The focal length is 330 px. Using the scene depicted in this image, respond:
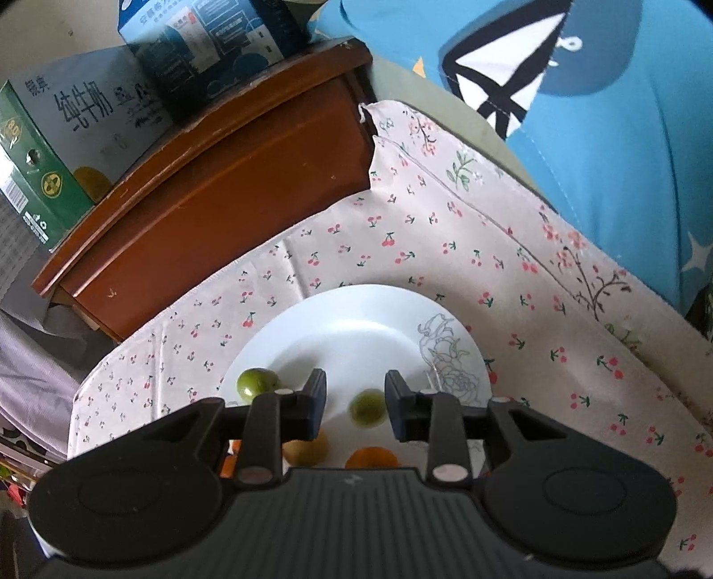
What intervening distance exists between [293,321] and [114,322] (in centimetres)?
30.6

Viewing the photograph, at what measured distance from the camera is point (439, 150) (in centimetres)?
21.2

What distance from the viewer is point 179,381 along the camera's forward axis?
298mm

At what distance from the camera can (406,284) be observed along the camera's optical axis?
0.265 metres

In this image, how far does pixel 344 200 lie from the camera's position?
1.147ft

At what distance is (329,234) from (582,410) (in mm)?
278

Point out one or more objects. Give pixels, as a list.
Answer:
- small green fruit [368,408]

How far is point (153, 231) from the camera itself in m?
0.317

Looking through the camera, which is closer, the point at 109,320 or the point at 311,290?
the point at 311,290

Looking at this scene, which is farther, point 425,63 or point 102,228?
point 102,228

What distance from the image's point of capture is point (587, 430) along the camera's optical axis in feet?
0.455

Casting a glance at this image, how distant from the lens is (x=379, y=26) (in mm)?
182

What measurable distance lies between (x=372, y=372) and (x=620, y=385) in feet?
0.521

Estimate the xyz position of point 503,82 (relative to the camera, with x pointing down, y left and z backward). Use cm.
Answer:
(-9.6, -6.8, -11.3)

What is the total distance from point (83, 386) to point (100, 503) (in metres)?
0.519

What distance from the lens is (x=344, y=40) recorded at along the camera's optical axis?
9.50 inches

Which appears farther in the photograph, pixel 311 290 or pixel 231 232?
pixel 231 232

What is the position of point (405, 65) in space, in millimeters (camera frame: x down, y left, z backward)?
(-165, -38, -190)
